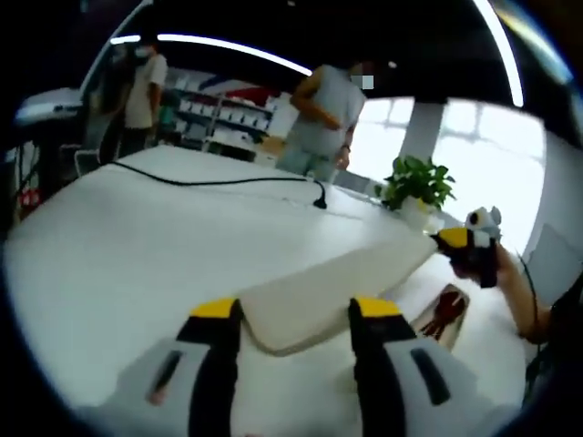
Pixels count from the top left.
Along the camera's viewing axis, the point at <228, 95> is 380 centimeters out.
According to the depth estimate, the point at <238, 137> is 265 centimeters from the camera.
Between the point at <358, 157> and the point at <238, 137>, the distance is 234 centimeters.
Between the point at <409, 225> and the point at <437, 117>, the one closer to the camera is the point at <409, 225>.
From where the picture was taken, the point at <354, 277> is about 14 centimeters away.
